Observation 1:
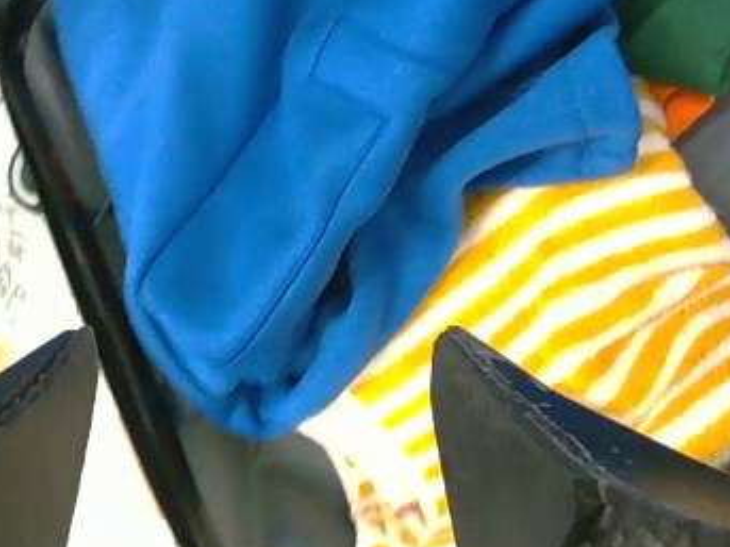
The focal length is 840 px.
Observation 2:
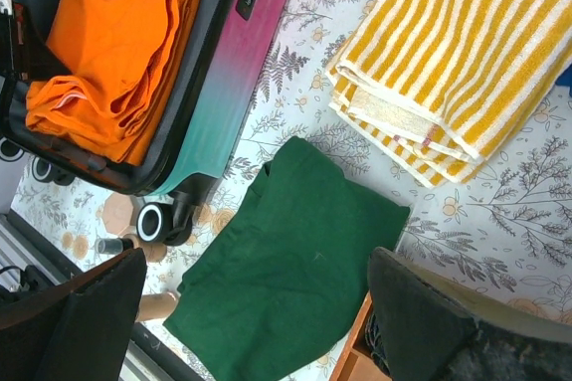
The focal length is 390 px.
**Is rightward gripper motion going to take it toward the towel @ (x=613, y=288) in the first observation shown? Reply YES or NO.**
YES.

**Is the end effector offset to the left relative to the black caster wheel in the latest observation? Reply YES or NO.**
NO.

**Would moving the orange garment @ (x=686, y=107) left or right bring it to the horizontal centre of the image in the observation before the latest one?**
Left.

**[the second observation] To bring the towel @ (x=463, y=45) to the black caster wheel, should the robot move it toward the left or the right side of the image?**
Left.

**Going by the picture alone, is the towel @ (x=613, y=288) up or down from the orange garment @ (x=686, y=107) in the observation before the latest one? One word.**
Down.

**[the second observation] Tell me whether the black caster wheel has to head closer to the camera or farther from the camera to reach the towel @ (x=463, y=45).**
Closer.

